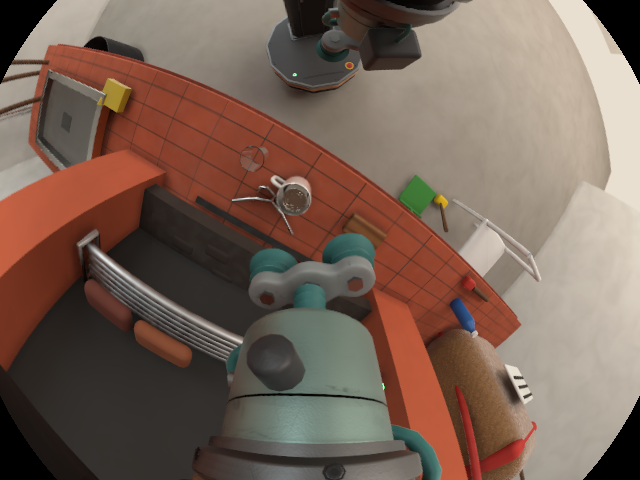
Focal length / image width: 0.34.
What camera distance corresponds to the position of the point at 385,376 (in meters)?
0.500

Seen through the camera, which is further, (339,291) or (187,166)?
(187,166)

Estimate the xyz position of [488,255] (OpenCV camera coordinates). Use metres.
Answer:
(1.261, 0.116, 1.258)

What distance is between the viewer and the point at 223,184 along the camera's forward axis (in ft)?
1.991

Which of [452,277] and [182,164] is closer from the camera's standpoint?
[182,164]

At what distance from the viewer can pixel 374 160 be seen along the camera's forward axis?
141.0 centimetres

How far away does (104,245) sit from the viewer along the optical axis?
0.378m

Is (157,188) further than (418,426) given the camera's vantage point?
Yes

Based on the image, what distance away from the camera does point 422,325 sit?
951mm

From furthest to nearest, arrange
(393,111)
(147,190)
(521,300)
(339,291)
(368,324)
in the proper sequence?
(521,300), (393,111), (368,324), (147,190), (339,291)

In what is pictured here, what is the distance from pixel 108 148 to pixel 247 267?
773mm

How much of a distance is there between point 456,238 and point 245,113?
6.385 ft

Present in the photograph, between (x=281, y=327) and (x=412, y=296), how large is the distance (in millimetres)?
912

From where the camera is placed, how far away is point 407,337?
650 mm

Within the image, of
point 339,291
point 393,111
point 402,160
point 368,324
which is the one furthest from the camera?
point 402,160

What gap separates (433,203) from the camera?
156.3 cm

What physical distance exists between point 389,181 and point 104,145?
1.702m

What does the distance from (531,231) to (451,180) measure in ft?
5.139

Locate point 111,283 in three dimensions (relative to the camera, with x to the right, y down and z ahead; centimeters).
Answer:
(-48.2, 10.1, 32.1)

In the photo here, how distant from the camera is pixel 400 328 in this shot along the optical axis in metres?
0.673

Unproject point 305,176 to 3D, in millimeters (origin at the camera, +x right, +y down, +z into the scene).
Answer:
(-42, -185, 605)

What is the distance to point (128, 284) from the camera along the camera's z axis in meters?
0.322

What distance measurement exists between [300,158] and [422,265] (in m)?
0.593
